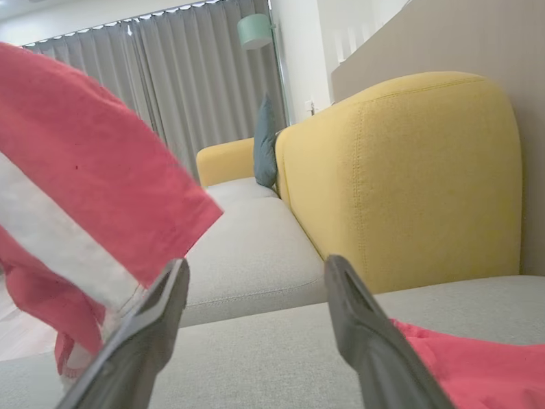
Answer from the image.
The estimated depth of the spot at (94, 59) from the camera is 361 cm.
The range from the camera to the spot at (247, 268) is 73 cm.
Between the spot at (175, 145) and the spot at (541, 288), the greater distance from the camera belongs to the spot at (175, 145).
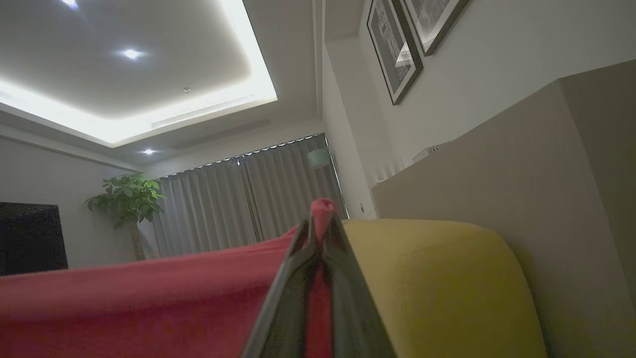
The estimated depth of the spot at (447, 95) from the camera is 109 cm.
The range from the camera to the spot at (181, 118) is 307 cm.
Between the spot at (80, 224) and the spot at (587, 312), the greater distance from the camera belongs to the spot at (80, 224).
